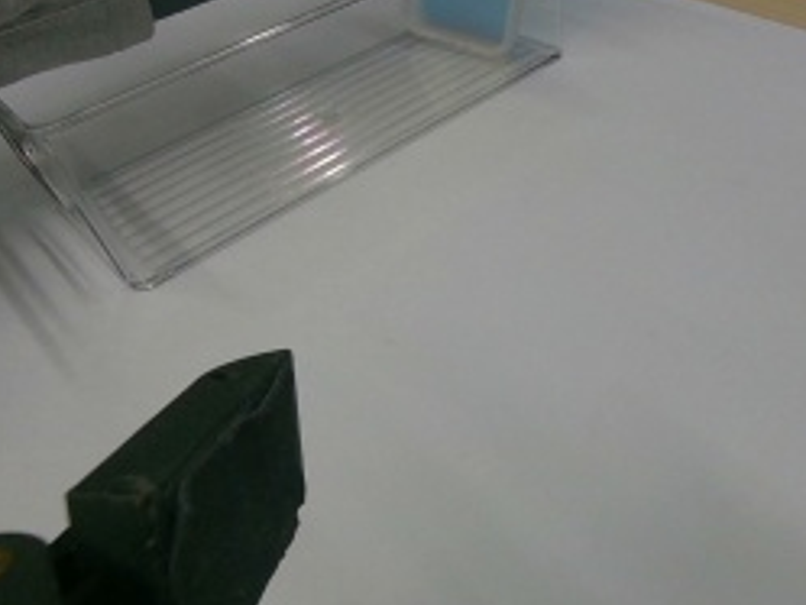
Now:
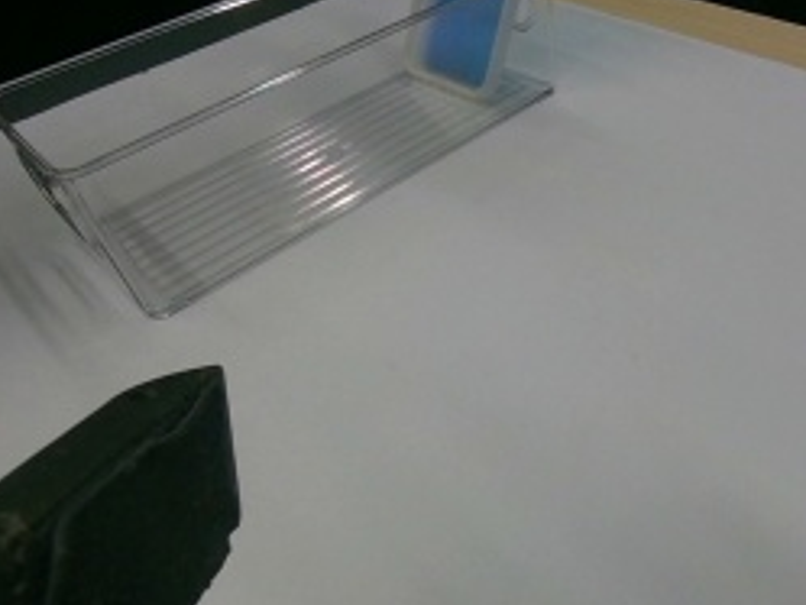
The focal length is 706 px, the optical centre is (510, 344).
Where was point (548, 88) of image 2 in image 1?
[555, 53]
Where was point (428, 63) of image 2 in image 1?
[434, 19]
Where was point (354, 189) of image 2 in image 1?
[349, 156]
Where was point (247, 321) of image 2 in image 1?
[237, 293]
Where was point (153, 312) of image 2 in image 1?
[136, 282]
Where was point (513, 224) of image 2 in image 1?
[519, 194]
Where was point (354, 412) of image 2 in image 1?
[351, 390]
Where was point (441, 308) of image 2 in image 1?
[444, 281]
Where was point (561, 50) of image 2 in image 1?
[569, 14]
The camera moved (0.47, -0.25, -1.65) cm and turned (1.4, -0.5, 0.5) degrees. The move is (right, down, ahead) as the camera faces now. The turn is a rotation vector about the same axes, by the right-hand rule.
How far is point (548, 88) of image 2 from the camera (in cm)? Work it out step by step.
Match in image 1: (555, 53)
Lens distortion: small
Corrected for the turn = (555, 53) rotated by (-1.4, 0.5, -0.5) degrees = (558, 72)
Shift in y = 72 - 88 = -16 px
Pixels from centre = 72 - 344 = -272 px
Depth = (focal length * move down - pixels from centre * move ahead) / shift = (706 * (-0.25) - (-272) * (-1.65)) / (-16) = (-176.5 - 448.8) / (-16) = -625.3 / (-16) = 39.1 cm
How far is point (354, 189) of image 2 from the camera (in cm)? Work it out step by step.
Match in image 1: (349, 156)
Lens distortion: small
Corrected for the turn = (349, 156) rotated by (-1.4, 0.5, -0.5) degrees = (355, 176)
Shift in y = 176 - 189 = -13 px
Pixels from centre = 176 - 344 = -168 px
Depth = (focal length * move down - pixels from centre * move ahead) / shift = (706 * (-0.25) - (-168) * (-1.65)) / (-13) = (-176.5 - 277.2) / (-13) = -453.7 / (-13) = 34.9 cm
